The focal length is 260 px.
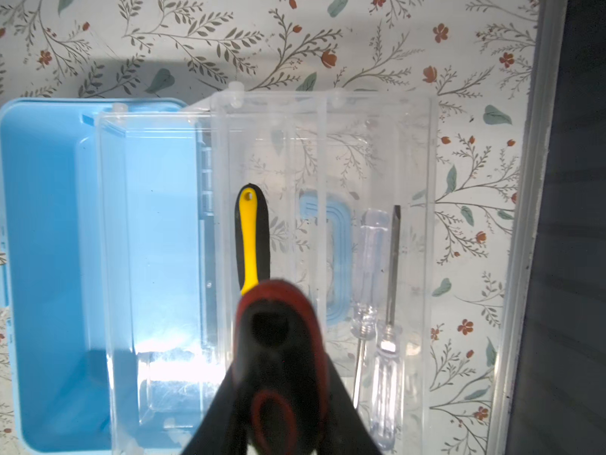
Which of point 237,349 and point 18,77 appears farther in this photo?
point 18,77

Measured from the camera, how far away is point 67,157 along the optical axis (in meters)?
0.23

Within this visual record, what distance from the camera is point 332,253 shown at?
0.911 ft

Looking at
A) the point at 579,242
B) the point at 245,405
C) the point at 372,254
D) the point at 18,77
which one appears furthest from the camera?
the point at 579,242

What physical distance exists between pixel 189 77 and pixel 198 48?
0.03 m

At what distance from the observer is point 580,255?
0.30 meters

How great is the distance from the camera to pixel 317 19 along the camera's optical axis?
0.841ft

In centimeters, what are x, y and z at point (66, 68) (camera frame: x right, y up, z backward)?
(-24.0, 15.1, -23.6)

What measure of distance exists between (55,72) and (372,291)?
35.4 centimetres

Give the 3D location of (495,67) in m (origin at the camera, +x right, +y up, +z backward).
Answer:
(0.198, 0.156, -0.277)

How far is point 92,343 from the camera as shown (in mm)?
257

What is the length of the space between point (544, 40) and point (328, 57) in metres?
0.23

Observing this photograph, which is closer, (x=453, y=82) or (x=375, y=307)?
(x=375, y=307)

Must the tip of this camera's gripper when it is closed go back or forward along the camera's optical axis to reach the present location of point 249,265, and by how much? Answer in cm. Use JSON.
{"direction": "forward", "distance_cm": 5.1}

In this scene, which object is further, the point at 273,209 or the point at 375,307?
the point at 273,209

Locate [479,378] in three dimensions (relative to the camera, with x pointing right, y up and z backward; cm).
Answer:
(19.5, -15.7, -30.5)

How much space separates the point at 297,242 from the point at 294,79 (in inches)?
6.25

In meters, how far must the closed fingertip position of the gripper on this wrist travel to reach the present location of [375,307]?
0.09

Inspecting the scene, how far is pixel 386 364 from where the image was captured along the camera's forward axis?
0.17 m

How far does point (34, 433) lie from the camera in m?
0.20

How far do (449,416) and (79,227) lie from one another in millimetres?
446

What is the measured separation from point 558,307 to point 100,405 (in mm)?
500

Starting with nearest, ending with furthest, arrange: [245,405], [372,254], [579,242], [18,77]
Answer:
[245,405] < [372,254] < [18,77] < [579,242]

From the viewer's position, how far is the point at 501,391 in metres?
0.31

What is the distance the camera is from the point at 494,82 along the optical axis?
278 millimetres

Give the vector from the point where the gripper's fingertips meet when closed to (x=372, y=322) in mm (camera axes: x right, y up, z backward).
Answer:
(51, -7, -69)

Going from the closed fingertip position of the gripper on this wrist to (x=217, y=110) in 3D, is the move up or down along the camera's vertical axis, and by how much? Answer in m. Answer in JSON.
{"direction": "up", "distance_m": 0.109}
